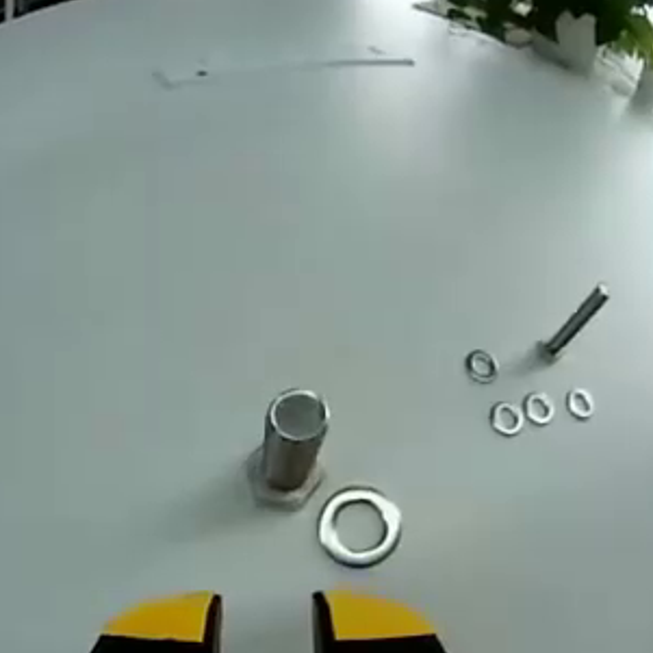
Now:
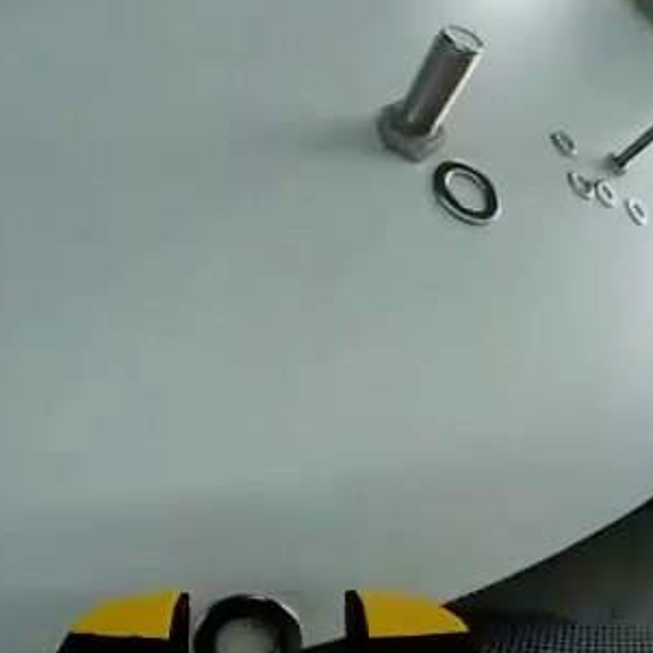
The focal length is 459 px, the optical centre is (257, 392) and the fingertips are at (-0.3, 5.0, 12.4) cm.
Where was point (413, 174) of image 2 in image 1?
[293, 528]
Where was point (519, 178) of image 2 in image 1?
[429, 453]
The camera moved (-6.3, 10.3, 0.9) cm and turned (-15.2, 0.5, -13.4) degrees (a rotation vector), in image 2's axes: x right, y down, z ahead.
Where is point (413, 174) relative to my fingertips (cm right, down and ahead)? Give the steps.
Match in image 1: (293, 528)
Lens distortion: too large to triangulate
Estimated depth: about 17.7 cm
Right of the camera: about 6.8 cm
Down from the camera: about -9.6 cm
Offset = (right, down, depth) - fingertips = (6.8, -9.6, 17.7) - (-0.3, 5.0, 12.4) = (7.1, -14.6, 5.3) cm
Between the fingers? no
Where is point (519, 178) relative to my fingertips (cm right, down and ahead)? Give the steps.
Match in image 1: (429, 453)
Lens distortion: too large to triangulate
Estimated depth: about 18.6 cm
Right of the camera: about 13.2 cm
Down from the camera: about -10.8 cm
Offset = (right, down, depth) - fingertips = (13.2, -10.8, 18.6) - (-0.3, 5.0, 12.4) = (13.5, -15.8, 6.2) cm
Between the fingers? no
